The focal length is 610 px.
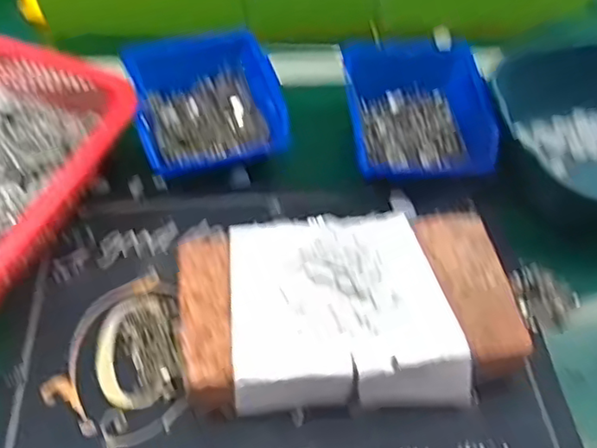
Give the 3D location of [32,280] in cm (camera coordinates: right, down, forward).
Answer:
(-20.3, 4.3, 46.6)

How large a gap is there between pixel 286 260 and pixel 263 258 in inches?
0.65

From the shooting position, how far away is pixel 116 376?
425 mm

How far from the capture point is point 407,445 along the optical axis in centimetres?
40.2

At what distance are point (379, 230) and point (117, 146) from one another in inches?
9.72

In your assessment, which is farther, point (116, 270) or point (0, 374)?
point (116, 270)

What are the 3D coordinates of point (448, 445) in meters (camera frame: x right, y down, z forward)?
(0.099, 0.145, 0.402)

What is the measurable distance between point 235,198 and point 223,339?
0.545 ft

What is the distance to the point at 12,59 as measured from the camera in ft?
1.78

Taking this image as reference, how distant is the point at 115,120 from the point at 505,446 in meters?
0.38

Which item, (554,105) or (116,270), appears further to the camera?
(554,105)

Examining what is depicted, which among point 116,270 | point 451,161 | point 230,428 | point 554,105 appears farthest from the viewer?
point 554,105

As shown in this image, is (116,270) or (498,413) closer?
(498,413)

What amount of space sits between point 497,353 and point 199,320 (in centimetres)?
19.5

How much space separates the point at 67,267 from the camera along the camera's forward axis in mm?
478

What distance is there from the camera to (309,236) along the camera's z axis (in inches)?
17.47

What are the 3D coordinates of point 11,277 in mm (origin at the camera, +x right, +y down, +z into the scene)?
(-207, 39, 442)

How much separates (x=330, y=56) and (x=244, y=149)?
13.4 cm

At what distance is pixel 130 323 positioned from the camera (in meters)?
0.45

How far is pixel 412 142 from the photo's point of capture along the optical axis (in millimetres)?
560

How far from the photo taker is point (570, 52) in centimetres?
59.5

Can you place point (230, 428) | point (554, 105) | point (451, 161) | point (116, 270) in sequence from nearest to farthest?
point (230, 428) → point (116, 270) → point (451, 161) → point (554, 105)

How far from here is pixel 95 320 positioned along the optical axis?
448 millimetres
